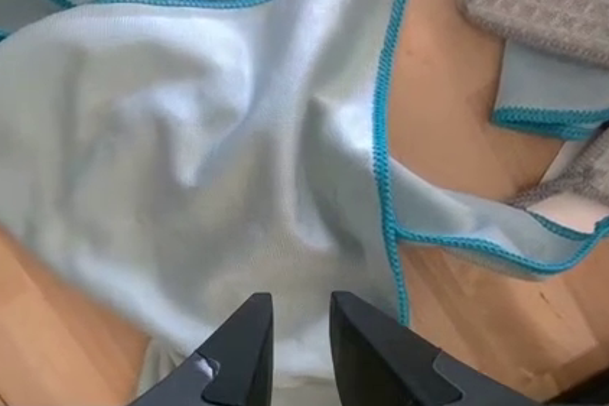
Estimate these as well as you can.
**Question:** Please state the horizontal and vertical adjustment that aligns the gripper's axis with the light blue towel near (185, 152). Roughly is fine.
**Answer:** left 4 cm / up 2 cm

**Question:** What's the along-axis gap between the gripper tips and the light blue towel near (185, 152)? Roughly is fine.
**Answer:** 9 cm

